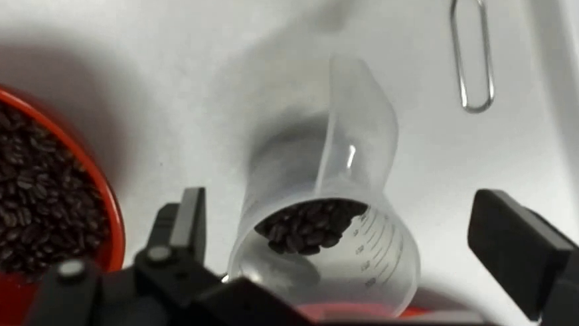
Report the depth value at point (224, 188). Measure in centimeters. 29.1 cm
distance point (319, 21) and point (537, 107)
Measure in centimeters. 12.9 cm
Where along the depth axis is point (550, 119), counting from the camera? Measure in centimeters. 28.1 cm
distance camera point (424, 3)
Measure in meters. 0.246 m
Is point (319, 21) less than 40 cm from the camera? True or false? true
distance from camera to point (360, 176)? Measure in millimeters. 217 mm
